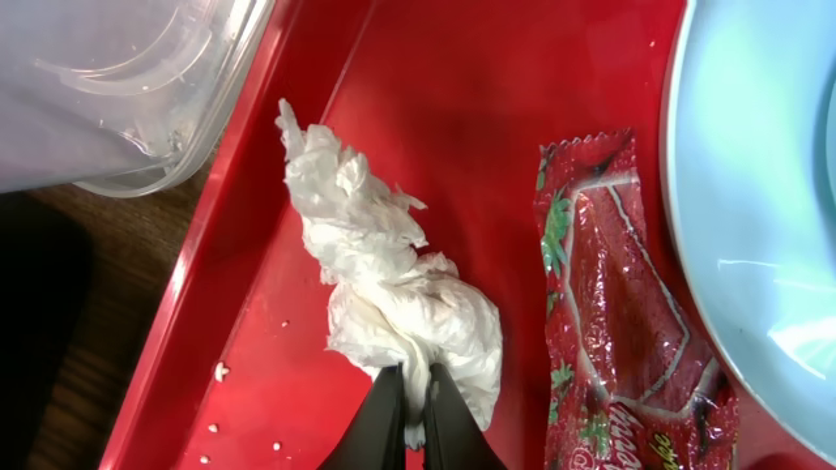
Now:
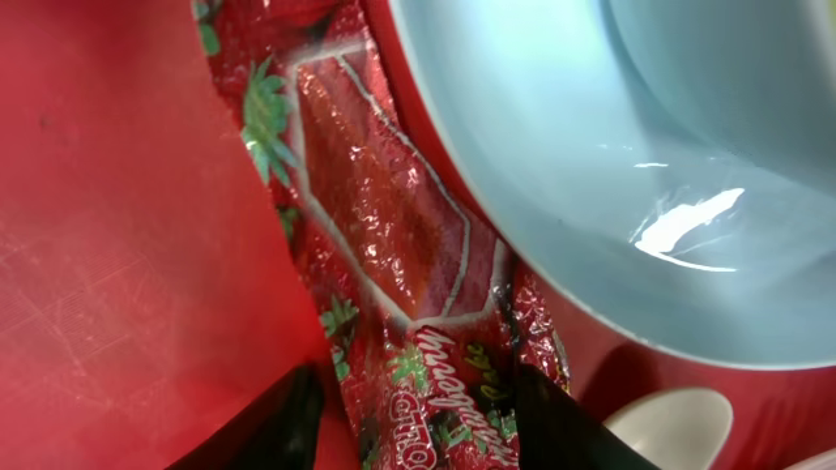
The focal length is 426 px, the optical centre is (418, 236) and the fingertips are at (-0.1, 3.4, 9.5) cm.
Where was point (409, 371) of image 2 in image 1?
[594, 434]
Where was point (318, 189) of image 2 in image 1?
[573, 279]
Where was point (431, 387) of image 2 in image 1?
[610, 454]
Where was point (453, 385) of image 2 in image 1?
[630, 460]
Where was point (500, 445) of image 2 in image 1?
out of view
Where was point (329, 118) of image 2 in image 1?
[591, 228]
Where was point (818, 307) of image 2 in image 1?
out of view
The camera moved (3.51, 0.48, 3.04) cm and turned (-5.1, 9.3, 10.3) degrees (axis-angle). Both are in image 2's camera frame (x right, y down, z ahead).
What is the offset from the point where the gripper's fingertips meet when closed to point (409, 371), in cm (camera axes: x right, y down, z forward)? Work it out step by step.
Match in image 1: (594, 434)
Lens distortion: small
Corrected for the turn = (594, 434) rotated by (5.1, -9.3, -10.3) degrees = (539, 355)
Shift in x = 539 - 409 = 130 px
Pixels from centre = 539 - 418 = 121 px
Depth = (focal length * move right - pixels from centre * move ahead) / shift = (426 * 3.51 - 121 * 3.04) / 130 = (1495.26 - 367.84) / 130 = 1127.42 / 130 = 8.7 cm
Right of the camera = (x - centre x) * depth / focal length = (409 - 418) * 8.7 / 426 = -0.2 cm
Down from the camera = (y - centre y) * depth / focal length = (371 - 236) * 8.7 / 426 = 2.8 cm
From the fingertips = (right, down, depth) - fingertips = (-0.2, 2.8, 8.7) - (-0.1, 3.4, 9.5) = (-0.1, -0.6, -0.8) cm
Between the fingers? yes
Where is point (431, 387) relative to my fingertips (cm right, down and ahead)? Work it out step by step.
Match in image 1: (610, 454)
Lens distortion: small
Corrected for the turn = (610, 454) rotated by (5.1, -9.3, -10.3) degrees = (555, 369)
Shift in x = 555 - 431 = 124 px
Pixels from centre = 555 - 418 = 137 px
Depth = (focal length * move right - pixels from centre * move ahead) / shift = (426 * 3.51 - 137 * 3.04) / 124 = (1495.26 - 416.48) / 124 = 1078.78 / 124 = 8.7 cm
Right of the camera = (x - centre x) * depth / focal length = (431 - 418) * 8.7 / 426 = 0.3 cm
Down from the camera = (y - centre y) * depth / focal length = (387 - 236) * 8.7 / 426 = 3.1 cm
From the fingertips = (right, down, depth) - fingertips = (0.3, 3.1, 8.7) - (-0.1, 3.4, 9.5) = (0.4, -0.3, -0.8) cm
Between the fingers? yes
